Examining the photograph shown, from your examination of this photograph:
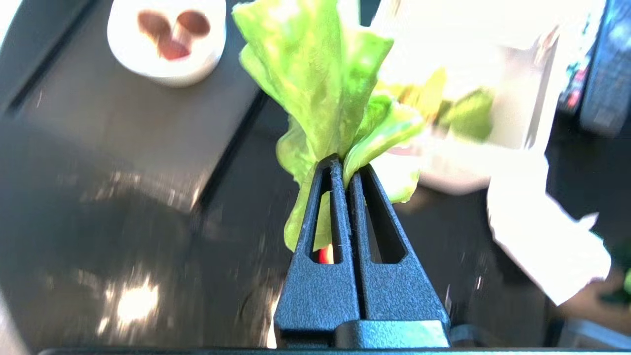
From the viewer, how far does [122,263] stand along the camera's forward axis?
12.91 inches

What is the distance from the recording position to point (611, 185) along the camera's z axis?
0.352 metres

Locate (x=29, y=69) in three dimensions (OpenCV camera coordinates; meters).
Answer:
(-0.339, -0.133, 0.374)

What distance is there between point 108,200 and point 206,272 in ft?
0.436

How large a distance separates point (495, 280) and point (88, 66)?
51.4cm

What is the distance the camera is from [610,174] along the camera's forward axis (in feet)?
1.164

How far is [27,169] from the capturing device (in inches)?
13.67

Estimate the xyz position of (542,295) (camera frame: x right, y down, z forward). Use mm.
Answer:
(229, 116, 325)

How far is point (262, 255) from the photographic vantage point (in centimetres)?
33.3

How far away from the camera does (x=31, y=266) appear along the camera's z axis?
0.325 meters

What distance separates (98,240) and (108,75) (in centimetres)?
19.1

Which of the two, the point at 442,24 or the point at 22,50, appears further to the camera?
the point at 22,50

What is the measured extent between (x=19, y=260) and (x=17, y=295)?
34 mm

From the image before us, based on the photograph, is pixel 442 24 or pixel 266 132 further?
pixel 266 132

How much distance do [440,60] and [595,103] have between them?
0.183 metres

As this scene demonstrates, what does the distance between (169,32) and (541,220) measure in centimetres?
45.0

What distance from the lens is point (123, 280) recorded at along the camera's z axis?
32.4 cm

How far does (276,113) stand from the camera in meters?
0.371

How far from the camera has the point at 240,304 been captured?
0.322 meters

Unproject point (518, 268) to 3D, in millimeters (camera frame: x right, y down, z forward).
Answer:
(209, 90, 331)
